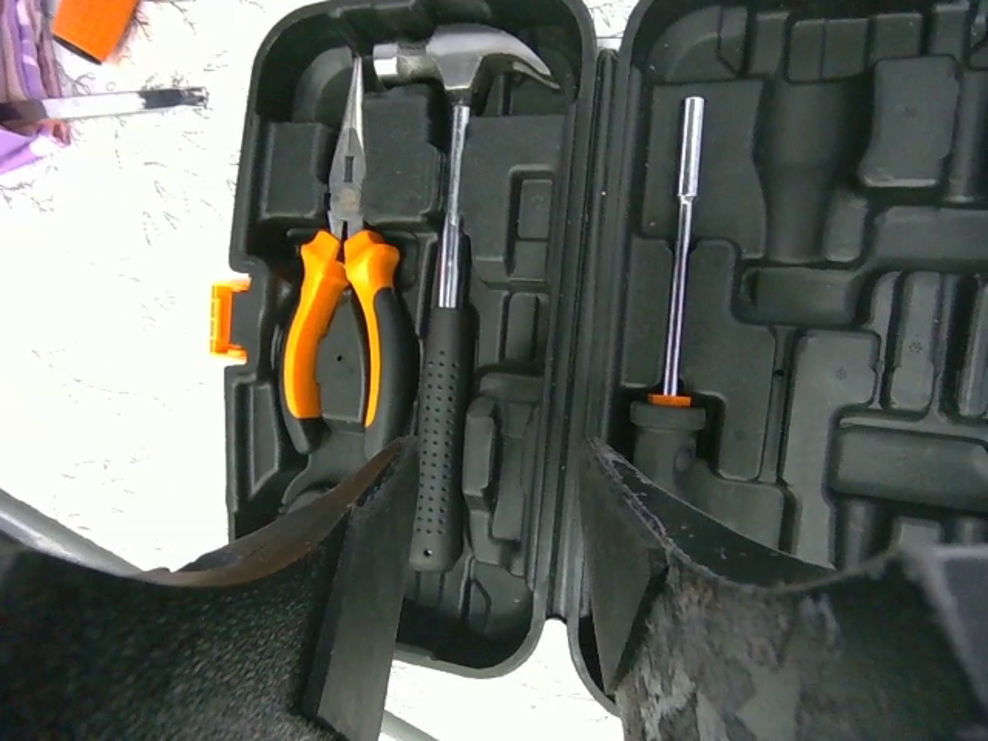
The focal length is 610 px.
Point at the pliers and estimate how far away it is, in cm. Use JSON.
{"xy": [368, 263], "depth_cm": 23.7}
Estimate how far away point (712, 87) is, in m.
0.205
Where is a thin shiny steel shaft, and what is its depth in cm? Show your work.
Location: (690, 139)
Endpoints: (672, 396), (694, 97)
Span in pixels = sqrt((694 - 672)**2 + (396 - 97)**2) = 300 px
Actual span ~ 10.0 cm
Distance from the camera = focal length * actual span / span in pixels = 610 * 10.0 / 300 = 20.3 cm
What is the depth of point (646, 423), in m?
0.202
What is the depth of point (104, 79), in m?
0.313
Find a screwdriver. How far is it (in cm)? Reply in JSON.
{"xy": [667, 420], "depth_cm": 19.9}
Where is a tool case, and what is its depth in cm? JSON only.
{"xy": [835, 338], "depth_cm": 18.9}
